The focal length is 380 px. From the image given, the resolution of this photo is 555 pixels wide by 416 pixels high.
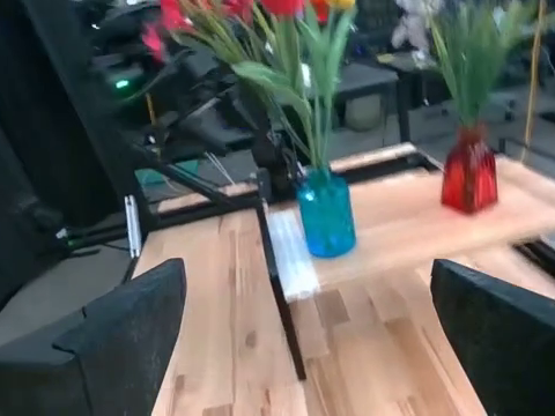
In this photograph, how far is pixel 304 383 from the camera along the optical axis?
0.49m

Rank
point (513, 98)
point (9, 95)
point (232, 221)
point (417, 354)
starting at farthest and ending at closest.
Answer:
1. point (513, 98)
2. point (9, 95)
3. point (232, 221)
4. point (417, 354)

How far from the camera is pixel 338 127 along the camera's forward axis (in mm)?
4181

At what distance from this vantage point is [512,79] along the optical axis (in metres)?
3.76

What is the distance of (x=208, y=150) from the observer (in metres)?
0.57

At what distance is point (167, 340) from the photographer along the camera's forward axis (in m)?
0.09

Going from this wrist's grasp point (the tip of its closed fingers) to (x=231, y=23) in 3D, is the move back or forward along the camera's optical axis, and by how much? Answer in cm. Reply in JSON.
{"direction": "forward", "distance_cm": 23.1}

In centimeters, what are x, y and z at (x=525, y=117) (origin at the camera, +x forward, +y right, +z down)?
(331.9, 222.5, -81.5)

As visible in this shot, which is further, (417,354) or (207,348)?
(207,348)

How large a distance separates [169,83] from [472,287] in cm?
54.1

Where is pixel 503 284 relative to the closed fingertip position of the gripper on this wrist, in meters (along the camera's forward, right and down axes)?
(-0.025, 0.040, -0.001)

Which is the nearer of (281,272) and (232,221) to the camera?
(281,272)

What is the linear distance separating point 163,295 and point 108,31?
1.879 feet

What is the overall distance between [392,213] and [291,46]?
28.2 centimetres

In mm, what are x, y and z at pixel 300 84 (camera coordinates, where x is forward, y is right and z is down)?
(354, 21, -117)

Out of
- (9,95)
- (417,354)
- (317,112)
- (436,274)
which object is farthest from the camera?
(9,95)

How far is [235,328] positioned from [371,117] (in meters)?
3.48

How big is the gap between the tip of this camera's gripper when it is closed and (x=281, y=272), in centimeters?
35.7

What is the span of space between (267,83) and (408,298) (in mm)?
407

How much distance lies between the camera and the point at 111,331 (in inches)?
2.64

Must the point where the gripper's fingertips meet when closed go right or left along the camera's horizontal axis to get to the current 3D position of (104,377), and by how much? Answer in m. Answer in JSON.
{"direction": "left", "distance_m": 0.041}

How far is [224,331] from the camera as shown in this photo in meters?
0.60

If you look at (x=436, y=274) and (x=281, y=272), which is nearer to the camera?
(x=436, y=274)

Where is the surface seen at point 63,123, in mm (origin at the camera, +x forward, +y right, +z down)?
(2750, -1583, -628)

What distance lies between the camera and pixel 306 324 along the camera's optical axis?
57.7cm

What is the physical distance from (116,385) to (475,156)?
1.569 feet

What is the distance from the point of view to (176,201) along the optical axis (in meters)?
1.08
